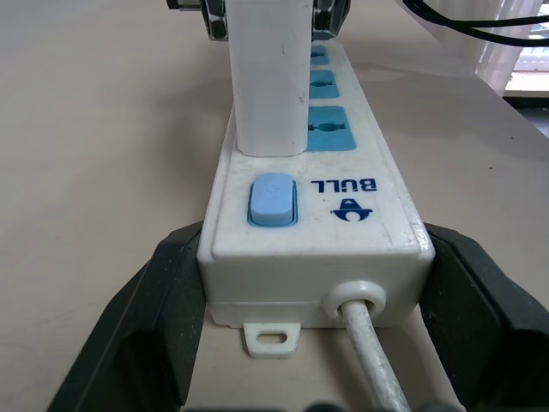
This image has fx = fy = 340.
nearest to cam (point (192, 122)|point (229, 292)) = point (229, 292)
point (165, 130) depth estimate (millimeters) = 188
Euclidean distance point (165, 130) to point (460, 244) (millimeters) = 160
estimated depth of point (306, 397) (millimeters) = 87
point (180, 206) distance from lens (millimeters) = 140
